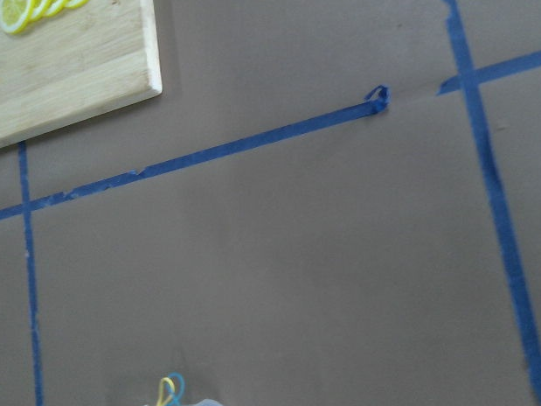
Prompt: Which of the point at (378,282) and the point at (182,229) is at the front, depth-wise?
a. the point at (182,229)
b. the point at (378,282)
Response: b. the point at (378,282)

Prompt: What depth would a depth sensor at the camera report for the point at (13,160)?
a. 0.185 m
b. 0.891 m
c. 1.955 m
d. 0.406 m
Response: d. 0.406 m

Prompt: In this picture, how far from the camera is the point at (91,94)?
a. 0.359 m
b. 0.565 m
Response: a. 0.359 m

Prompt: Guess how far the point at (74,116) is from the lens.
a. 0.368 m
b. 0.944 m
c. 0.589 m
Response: a. 0.368 m

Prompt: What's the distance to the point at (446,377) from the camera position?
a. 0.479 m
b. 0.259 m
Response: b. 0.259 m

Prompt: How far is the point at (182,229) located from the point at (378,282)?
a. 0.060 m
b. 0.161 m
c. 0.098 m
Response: b. 0.161 m

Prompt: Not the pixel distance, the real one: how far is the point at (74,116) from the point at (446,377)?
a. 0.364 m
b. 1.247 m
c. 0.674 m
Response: a. 0.364 m

